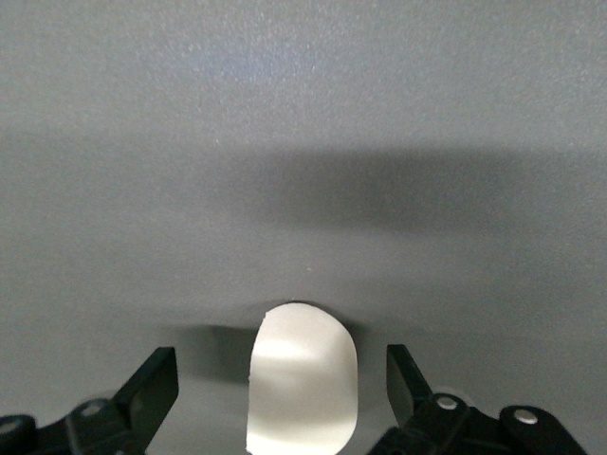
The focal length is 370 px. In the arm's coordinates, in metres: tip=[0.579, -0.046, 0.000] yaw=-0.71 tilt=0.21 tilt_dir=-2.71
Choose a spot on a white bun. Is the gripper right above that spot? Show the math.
White bun: pixel (301, 379)
Spot straight below the gripper: (283, 370)
Gap right in the image: about 0.010 m
Gap up in the image: about 0.016 m, after correcting for the viewing angle (in raw pixels, the point is below the landing spot)
Image right, in the arm's axes = (cos(yaw), sin(yaw)) = (cos(-0.71), sin(-0.71)) = (0.758, -0.652)
Image up, in the arm's axes = (-sin(yaw), cos(yaw)) = (0.652, 0.758)
Move = gap right * image right + gap up * image up = 0.010 * (0.758, -0.652) + 0.016 * (0.652, 0.758) = (0.018, 0.006) m
New position = tip + move = (0.579, -0.046) + (0.018, 0.006) = (0.597, -0.040) m
Distance to move = sqrt(0.018^2 + 0.006^2) = 0.019 m
Lined up (within 0.02 m)? 0.019 < 0.02, so yes
